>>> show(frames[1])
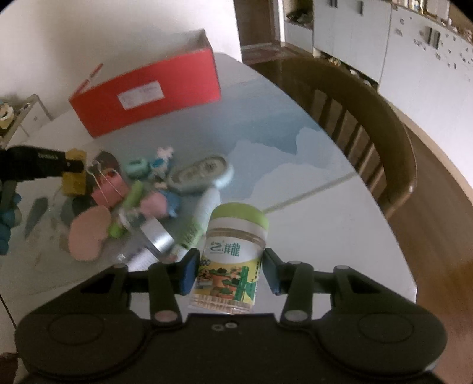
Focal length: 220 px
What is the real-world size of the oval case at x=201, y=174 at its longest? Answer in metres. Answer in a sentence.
It measures roughly 0.084 metres.

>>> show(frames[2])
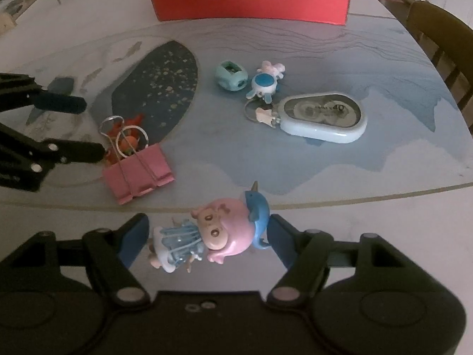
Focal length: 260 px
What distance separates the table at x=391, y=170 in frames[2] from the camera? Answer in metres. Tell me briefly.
Looks like 0.181 metres.

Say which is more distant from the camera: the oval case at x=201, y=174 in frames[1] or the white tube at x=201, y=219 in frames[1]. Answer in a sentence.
The oval case, it's more distant.

